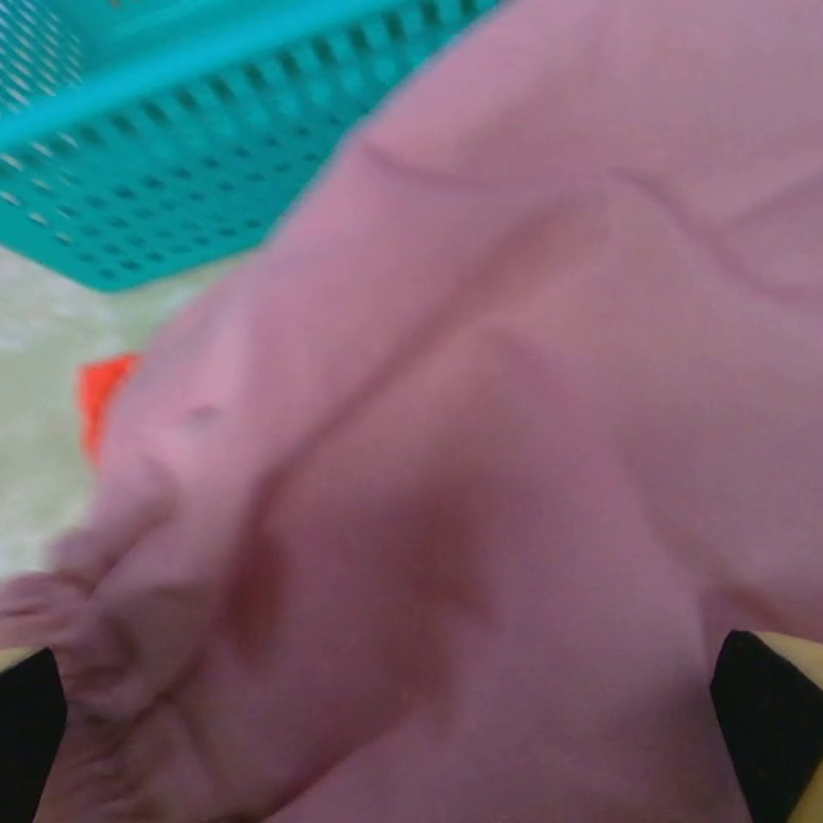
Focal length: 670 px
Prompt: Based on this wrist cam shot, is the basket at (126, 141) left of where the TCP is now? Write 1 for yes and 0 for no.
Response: 1

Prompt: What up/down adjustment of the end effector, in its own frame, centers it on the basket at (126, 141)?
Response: 6.3 cm up.

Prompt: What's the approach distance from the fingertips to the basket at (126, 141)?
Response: 14.5 cm.

